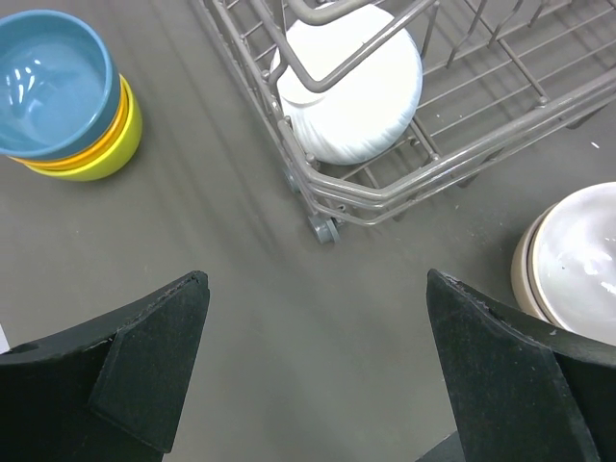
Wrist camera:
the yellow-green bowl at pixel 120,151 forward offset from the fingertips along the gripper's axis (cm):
17.5
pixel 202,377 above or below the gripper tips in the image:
below
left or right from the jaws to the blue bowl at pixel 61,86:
left
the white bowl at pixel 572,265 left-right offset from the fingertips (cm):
19.7 to the right
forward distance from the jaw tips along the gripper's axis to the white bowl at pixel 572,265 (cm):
8.5
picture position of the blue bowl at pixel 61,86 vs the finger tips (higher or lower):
higher
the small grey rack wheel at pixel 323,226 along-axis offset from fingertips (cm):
11.9
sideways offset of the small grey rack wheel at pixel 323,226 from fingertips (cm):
0.7 to the right
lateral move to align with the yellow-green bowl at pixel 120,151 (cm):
16.7 to the left
